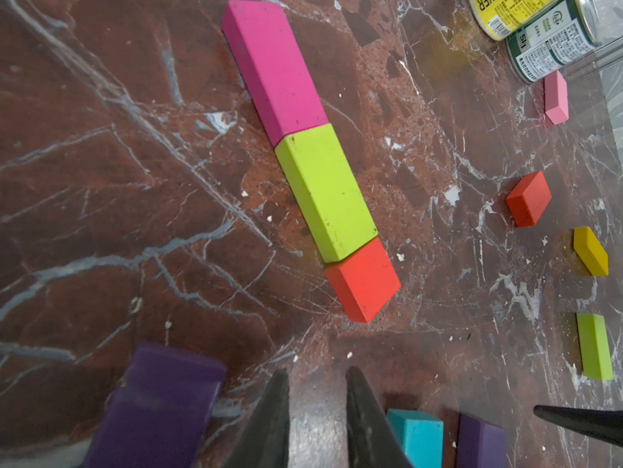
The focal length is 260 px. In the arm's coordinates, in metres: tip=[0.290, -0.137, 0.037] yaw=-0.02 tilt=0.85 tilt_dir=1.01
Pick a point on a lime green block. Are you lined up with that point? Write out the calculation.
Lime green block: pixel (308, 151)
Where the gripper would land if lowered straight down: (288, 366)
Error right in the image ≈ 0.000 m
Error up in the image ≈ 0.091 m
Image right, in the arm's axes = (cos(yaw), sin(yaw)) = (cos(-0.02), sin(-0.02)) = (1.000, -0.020)
Image up, in the arm's axes = (-sin(yaw), cos(yaw)) = (0.020, 1.000)
Move = error right · image right + error up · image up = 0.000 · (1.000, -0.020) + 0.091 · (0.020, 1.000) = (0.002, 0.091) m
Target = tip + move = (0.290, -0.137) + (0.002, 0.091) = (0.292, -0.046) m
Distance to move = √(0.002² + 0.091²) = 0.091 m
Lined up (within 0.02 m)? 0.091 ≥ 0.02, so no
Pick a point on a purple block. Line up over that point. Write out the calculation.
Purple block: pixel (150, 431)
Where the gripper would land if lowered straight down: (288, 366)
Error right in the image ≈ -0.052 m
Error up in the image ≈ -0.009 m
Image right, in the arm's axes = (cos(yaw), sin(yaw)) = (cos(-0.02), sin(-0.02)) = (1.000, -0.020)
Image up, in the arm's axes = (-sin(yaw), cos(yaw)) = (0.020, 1.000)
Move = error right · image right + error up · image up = -0.052 · (1.000, -0.020) + (-0.009) · (0.020, 1.000) = (-0.052, -0.008) m
Target = tip + move = (0.290, -0.137) + (-0.052, -0.008) = (0.238, -0.145) m
Distance to move = √((-0.052)² + (-0.008)²) = 0.053 m
Already lined up (within 0.02 m)? 0.053 ≥ 0.02, so no
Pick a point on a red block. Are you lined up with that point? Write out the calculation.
Red block: pixel (363, 278)
Where the gripper would land if lowered straight down: (288, 366)
Error right in the image ≈ 0.031 m
Error up in the image ≈ 0.037 m
Image right, in the arm's axes = (cos(yaw), sin(yaw)) = (cos(-0.02), sin(-0.02)) = (1.000, -0.020)
Image up, in the arm's axes = (-sin(yaw), cos(yaw)) = (0.020, 1.000)
Move = error right · image right + error up · image up = 0.031 · (1.000, -0.020) + 0.037 · (0.020, 1.000) = (0.032, 0.036) m
Target = tip + move = (0.290, -0.137) + (0.032, 0.036) = (0.322, -0.101) m
Distance to move = √(0.032² + 0.036²) = 0.048 m
Lined up (within 0.02 m)? 0.048 ≥ 0.02, so no
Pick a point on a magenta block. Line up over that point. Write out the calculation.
Magenta block: pixel (256, 30)
Where the gripper would land if lowered straight down: (288, 366)
Error right in the image ≈ -0.029 m
Error up in the image ≈ 0.139 m
Image right, in the arm's axes = (cos(yaw), sin(yaw)) = (cos(-0.02), sin(-0.02)) = (1.000, -0.020)
Image up, in the arm's axes = (-sin(yaw), cos(yaw)) = (0.020, 1.000)
Move = error right · image right + error up · image up = -0.029 · (1.000, -0.020) + 0.139 · (0.020, 1.000) = (-0.026, 0.140) m
Target = tip + move = (0.290, -0.137) + (-0.026, 0.140) = (0.264, 0.003) m
Distance to move = √((-0.026)² + 0.140²) = 0.142 m
Already lined up (within 0.02 m)? 0.142 ≥ 0.02, so no
